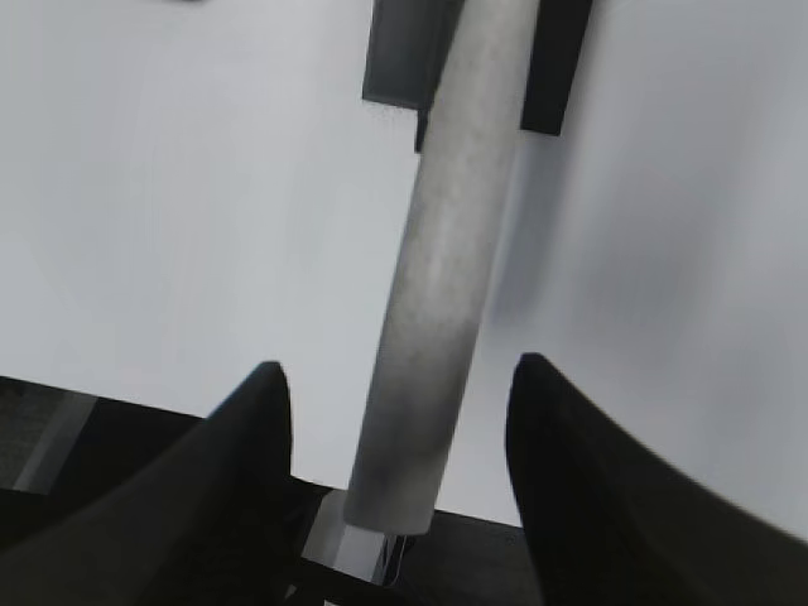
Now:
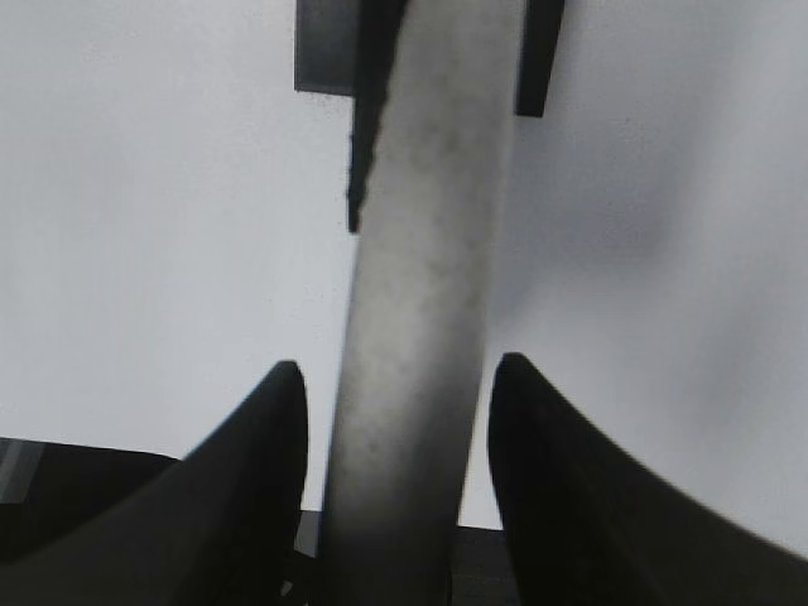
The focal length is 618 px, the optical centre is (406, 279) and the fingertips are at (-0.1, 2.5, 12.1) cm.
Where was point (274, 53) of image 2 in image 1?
[349, 68]
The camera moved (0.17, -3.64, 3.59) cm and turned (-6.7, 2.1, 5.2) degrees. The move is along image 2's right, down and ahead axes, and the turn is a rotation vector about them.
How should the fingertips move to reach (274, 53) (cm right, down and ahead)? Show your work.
In image 1: (349, 68)
Lens distortion: small
With the camera's turn undone = (349, 68) rotated by (6.7, -2.1, -5.2) degrees = (299, -10)
Shift in y = -10 - 53 = -63 px
Pixels from centre = -10 - 279 = -289 px
Depth = (focal length · move down - pixels from centre · move ahead) / shift = (618 · (-3.64) - (-289) · 3.59) / (-63) = (-2249.52 - (-1037.51)) / (-63) = -1212.01 / (-63) = 19.2 cm
Right of the camera = (x - centre x) · depth / focal length = (274 - 406) · 19.2 / 618 = -4.1 cm
Down from the camera = (y - centre y) · depth / focal length = (53 - 279) · 19.2 / 618 = -7.0 cm
Offset = (right, down, depth) - fingertips = (-4.1, -7.0, 19.2) - (-0.1, 2.5, 12.1) = (-4.0, -9.5, 7.1) cm
If I closed now, would that point be between the fingertips? no
